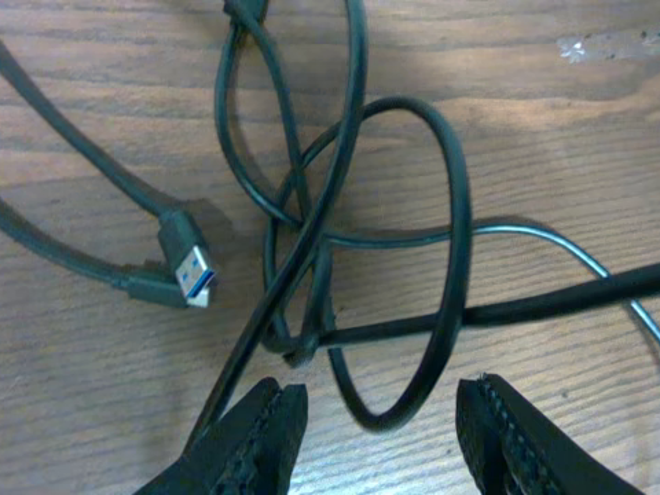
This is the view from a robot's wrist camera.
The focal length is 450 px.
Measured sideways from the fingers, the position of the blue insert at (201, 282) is 6.2 centimeters left.
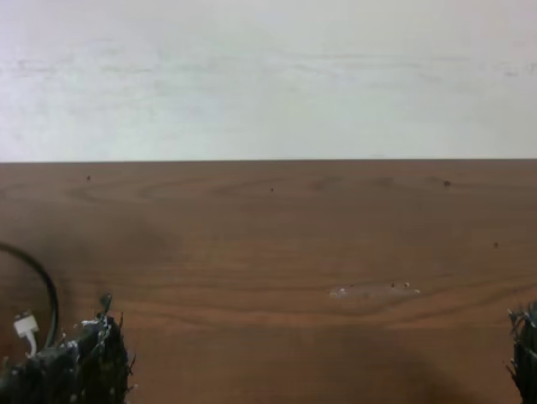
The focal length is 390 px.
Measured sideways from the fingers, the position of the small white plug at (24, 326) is 24.8 centimeters left.
